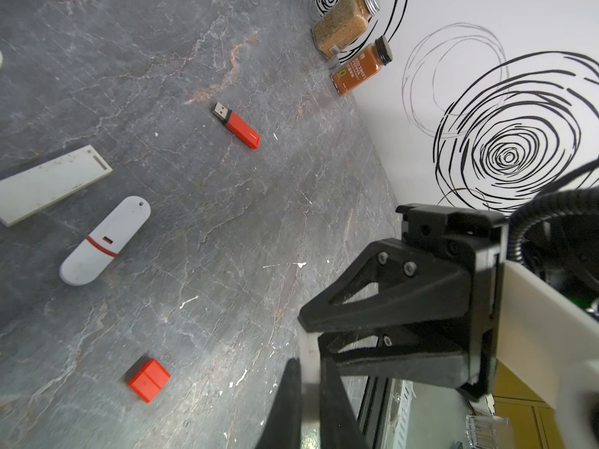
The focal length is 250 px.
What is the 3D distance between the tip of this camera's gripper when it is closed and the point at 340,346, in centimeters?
4.9

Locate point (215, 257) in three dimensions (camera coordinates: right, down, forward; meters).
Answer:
(-0.070, 0.026, 0.214)

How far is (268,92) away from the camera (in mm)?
326

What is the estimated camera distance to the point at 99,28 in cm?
18.9

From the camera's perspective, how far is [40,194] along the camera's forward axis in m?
0.138

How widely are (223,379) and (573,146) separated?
28.20 inches

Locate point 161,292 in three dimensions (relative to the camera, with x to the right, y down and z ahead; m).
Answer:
(-0.095, 0.044, 0.176)

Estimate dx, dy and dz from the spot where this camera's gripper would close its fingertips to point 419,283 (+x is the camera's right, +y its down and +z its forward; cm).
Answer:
(5.3, -2.5, 2.2)

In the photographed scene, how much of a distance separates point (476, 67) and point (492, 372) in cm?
57.5

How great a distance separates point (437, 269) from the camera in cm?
11.9

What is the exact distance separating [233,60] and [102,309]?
10.40 inches

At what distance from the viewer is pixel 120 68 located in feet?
0.634

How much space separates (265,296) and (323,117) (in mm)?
305

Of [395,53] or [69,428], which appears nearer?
[69,428]

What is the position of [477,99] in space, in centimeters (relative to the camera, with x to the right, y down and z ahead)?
(37.4, -24.5, 51.4)

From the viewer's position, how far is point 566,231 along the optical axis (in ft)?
0.461

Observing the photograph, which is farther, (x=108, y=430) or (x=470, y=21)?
(x=470, y=21)

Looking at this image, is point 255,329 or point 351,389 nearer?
point 255,329

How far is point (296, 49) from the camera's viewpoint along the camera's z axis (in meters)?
0.410

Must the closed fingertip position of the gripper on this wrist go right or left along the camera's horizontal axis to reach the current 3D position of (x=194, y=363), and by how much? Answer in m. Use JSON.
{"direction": "left", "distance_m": 0.078}

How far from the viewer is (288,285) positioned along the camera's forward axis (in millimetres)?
269

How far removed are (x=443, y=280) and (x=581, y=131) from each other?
0.624 metres

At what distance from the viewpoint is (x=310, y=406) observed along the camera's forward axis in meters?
0.080

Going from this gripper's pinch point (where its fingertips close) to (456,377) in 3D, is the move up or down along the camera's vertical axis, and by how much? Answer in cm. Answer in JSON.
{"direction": "down", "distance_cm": 2.0}

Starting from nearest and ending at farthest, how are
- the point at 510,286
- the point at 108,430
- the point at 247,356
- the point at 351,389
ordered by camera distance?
the point at 510,286 < the point at 108,430 < the point at 247,356 < the point at 351,389

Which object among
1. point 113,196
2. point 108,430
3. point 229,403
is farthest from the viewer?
point 229,403

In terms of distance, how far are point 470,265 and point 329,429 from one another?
96 millimetres
